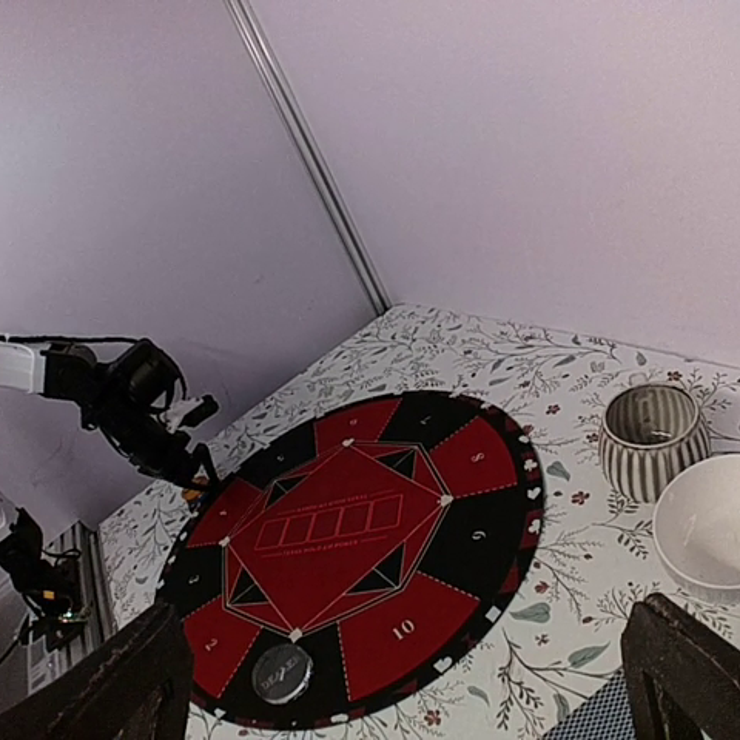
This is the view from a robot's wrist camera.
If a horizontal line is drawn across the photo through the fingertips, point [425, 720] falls below it.
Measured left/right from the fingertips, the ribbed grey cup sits 231 millimeters right.
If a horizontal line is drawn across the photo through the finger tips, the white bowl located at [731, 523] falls above it.
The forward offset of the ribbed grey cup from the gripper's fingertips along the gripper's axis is 312 millimeters.
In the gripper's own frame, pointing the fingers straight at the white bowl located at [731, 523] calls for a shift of 248 millimeters right and 159 millimeters down.
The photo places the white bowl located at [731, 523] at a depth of 329 millimeters.
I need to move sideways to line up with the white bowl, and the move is 248 millimeters right.
